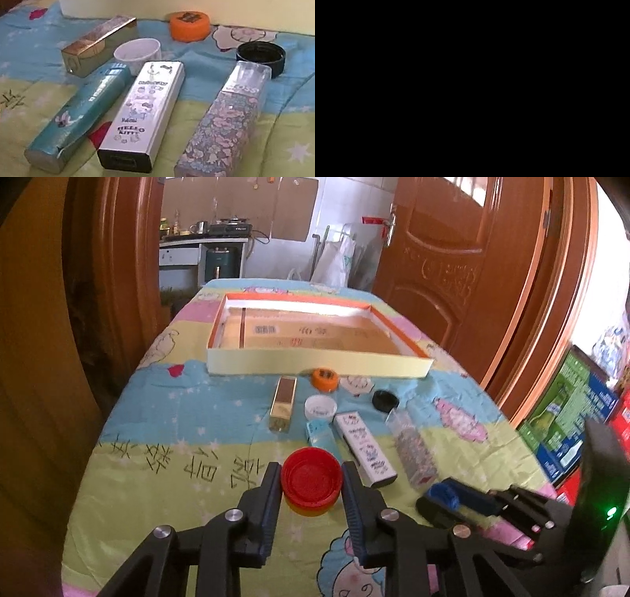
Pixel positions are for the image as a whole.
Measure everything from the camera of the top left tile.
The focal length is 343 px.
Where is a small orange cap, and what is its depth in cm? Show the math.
Position in the image: (190, 25)
Opposite edges: (169, 29), (210, 23)
Apparent size = √((210 - 169)² + (29 - 23)²) = 41 px
True size ≈ 3.0 cm
Distance from the camera = focal length × true size / apparent size = 343 × 3.0 / 41 = 25.1 cm
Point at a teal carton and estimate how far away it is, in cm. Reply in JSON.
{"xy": [80, 119], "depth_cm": 16.6}
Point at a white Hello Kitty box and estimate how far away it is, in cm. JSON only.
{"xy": [142, 116], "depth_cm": 16.4}
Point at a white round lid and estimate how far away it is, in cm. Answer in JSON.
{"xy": [138, 50], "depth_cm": 21.7}
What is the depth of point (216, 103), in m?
0.156
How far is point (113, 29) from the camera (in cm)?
23.1
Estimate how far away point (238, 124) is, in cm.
14.5
